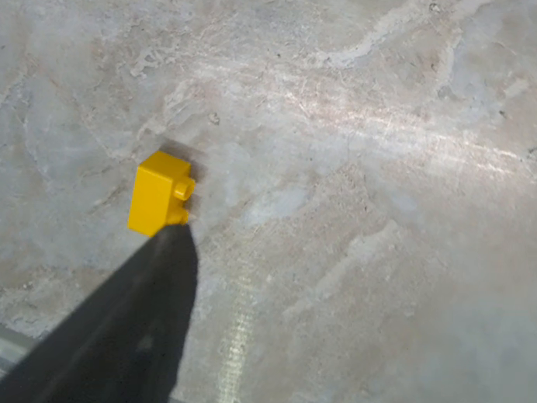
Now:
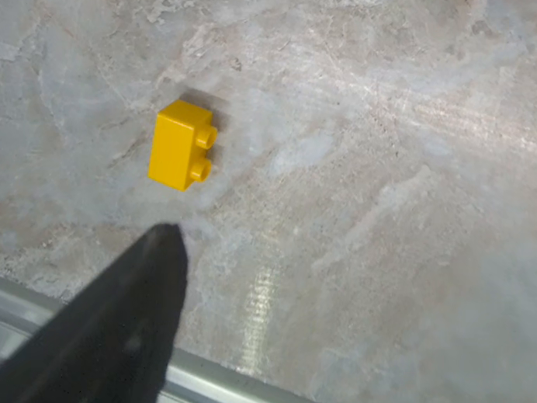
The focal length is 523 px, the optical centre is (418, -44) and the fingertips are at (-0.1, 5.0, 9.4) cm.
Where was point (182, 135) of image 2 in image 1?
[160, 187]
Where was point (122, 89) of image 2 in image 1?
[104, 139]
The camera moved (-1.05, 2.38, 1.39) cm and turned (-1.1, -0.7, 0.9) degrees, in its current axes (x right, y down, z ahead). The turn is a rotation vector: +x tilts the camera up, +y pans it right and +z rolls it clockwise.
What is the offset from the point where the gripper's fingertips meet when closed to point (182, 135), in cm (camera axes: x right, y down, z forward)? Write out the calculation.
In image 1: (160, 187)
Lens distortion: small, but non-square pixels can throw off triangulation
Depth ≈ 23.4 cm
Right of the camera ≈ -10.5 cm
Down from the camera ≈ 7.5 cm
From the fingertips = (right, down, depth) − fingertips = (-10.5, 7.5, 23.4) − (-0.1, 5.0, 9.4) = (-10.4, 2.5, 14.0) cm
Between the fingers? no
